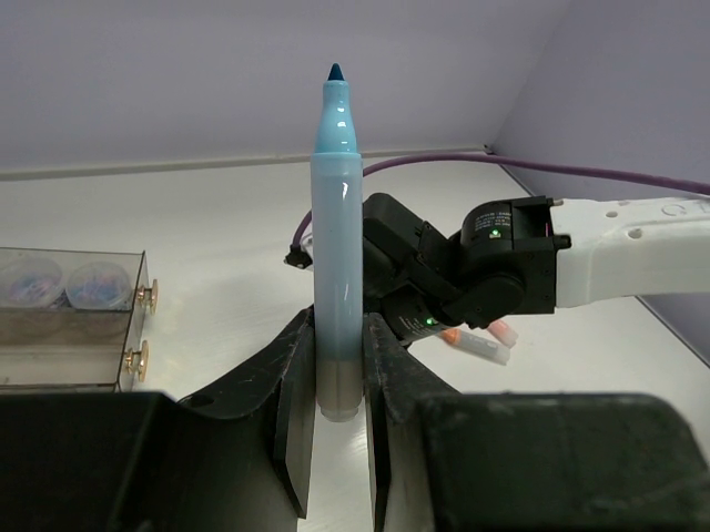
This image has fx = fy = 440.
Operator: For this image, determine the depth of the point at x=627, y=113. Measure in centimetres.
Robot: 77.8 cm
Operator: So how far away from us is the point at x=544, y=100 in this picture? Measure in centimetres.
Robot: 91.4 cm
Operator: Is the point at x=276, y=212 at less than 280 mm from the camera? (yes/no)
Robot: No
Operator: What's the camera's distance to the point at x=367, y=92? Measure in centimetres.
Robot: 77.9 cm
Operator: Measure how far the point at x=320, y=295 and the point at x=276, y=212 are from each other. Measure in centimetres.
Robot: 55.8 cm
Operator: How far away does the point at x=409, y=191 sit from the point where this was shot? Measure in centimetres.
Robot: 79.5 cm
